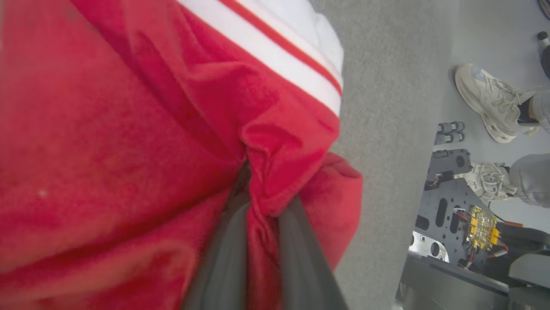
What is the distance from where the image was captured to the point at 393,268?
15.0 centimetres

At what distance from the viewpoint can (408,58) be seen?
0.559 feet

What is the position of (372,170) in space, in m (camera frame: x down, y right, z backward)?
(0.016, 0.069, -0.147)

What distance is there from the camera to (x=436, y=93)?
0.180 meters

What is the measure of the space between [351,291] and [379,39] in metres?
0.182

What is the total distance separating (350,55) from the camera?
5.83 inches

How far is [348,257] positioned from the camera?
13.6 cm

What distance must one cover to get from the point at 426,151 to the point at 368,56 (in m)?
0.092

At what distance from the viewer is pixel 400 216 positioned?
15.5 cm

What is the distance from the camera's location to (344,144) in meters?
0.139

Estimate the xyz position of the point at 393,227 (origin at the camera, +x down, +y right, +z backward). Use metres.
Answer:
(0.058, 0.087, -0.151)

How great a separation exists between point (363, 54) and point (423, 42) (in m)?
0.075

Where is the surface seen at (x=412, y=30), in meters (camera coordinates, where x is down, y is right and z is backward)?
(-0.102, 0.119, -0.175)

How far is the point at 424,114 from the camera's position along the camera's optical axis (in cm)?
17.2

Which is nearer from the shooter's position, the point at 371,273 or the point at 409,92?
the point at 371,273

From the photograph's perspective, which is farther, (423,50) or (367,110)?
(423,50)

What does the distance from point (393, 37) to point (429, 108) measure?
6.7 centimetres

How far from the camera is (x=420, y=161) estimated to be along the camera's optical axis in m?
0.167

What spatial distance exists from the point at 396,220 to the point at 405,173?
36mm

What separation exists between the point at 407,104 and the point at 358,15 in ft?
0.257
